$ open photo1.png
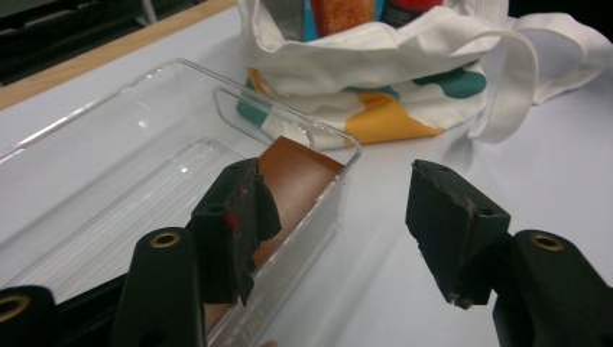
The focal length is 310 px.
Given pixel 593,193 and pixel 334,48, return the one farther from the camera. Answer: pixel 593,193
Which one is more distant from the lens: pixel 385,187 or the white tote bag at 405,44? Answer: pixel 385,187
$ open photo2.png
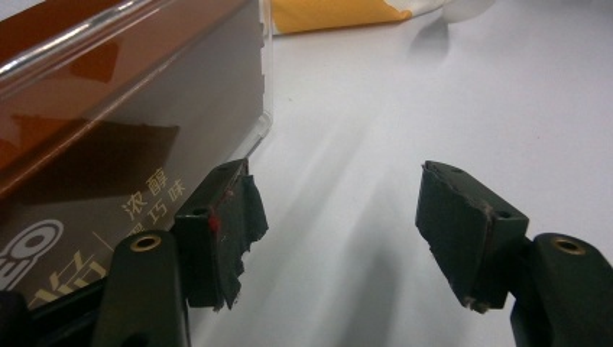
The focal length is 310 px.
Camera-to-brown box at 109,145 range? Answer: around 0.071 m
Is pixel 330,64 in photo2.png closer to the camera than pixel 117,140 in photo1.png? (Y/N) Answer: Y
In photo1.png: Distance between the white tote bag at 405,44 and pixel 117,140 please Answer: around 0.255 m
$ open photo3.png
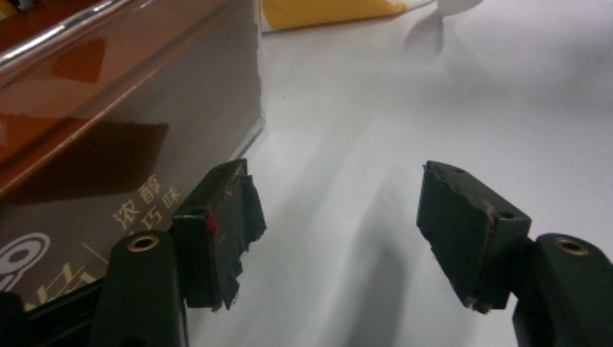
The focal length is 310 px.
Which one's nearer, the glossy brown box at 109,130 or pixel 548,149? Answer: the glossy brown box at 109,130
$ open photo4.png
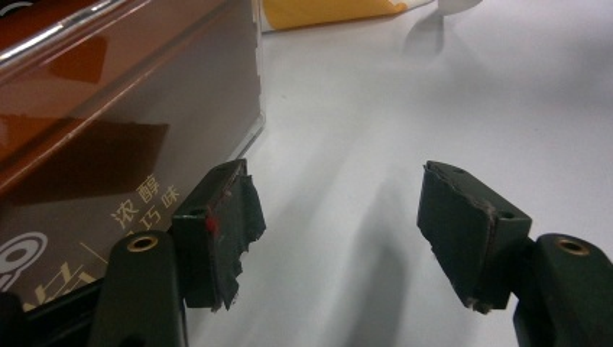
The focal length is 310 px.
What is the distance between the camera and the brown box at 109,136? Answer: around 0.071 m
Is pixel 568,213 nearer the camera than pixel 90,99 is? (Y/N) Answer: N
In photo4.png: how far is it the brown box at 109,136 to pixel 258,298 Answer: around 0.067 m
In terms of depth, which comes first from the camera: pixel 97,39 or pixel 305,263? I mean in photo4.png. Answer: pixel 97,39
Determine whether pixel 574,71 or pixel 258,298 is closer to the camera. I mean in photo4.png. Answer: pixel 258,298
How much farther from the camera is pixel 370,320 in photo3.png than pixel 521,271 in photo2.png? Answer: 0.042 m
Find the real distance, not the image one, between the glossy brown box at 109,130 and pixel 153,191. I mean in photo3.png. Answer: around 0.026 m
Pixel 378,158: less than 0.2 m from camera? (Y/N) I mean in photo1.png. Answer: N
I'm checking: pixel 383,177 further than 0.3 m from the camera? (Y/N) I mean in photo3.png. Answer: N
